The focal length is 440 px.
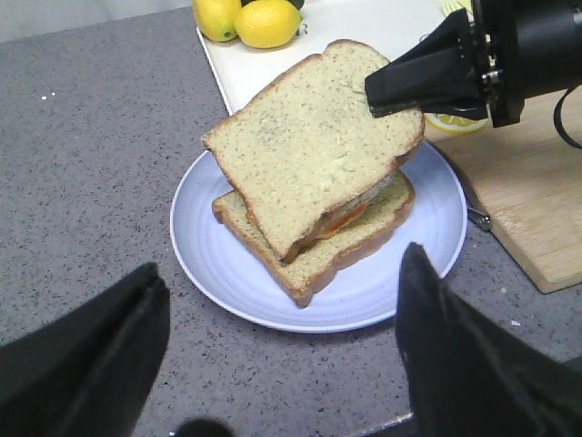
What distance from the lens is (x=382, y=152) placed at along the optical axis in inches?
11.51

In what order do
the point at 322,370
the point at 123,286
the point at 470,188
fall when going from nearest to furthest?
the point at 123,286, the point at 322,370, the point at 470,188

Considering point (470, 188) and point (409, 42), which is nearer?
point (470, 188)

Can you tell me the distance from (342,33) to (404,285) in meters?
0.53

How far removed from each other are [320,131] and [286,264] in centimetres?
9.5

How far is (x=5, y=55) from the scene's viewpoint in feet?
2.02

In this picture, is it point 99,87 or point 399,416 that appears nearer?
point 399,416

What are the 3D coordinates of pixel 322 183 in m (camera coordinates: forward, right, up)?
(0.302, 0.021, 0.010)

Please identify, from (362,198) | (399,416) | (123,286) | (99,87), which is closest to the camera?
(123,286)

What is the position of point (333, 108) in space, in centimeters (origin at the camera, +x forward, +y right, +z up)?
(30.8, 2.9, 6.2)

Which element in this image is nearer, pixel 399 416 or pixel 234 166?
pixel 399 416

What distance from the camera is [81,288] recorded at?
0.34 meters

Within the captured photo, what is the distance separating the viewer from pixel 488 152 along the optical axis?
1.271 feet

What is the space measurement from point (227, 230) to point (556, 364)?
30.5 cm

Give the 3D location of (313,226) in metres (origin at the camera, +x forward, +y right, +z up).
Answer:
(0.297, 0.014, -0.019)

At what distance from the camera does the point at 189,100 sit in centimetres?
50.6

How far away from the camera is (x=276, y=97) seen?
12.62 inches

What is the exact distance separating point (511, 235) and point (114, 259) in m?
0.30

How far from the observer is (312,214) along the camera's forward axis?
0.975ft

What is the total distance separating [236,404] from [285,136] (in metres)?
0.18

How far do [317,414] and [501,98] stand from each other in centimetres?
21.6

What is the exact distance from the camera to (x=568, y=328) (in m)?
0.29

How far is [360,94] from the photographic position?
1.005ft
